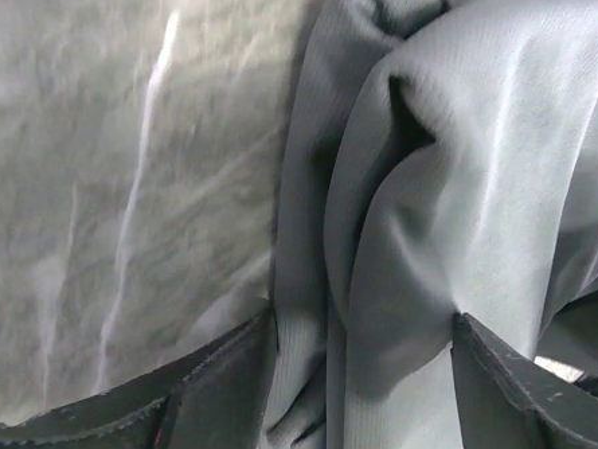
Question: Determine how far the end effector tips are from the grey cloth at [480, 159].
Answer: Something like 57 millimeters.

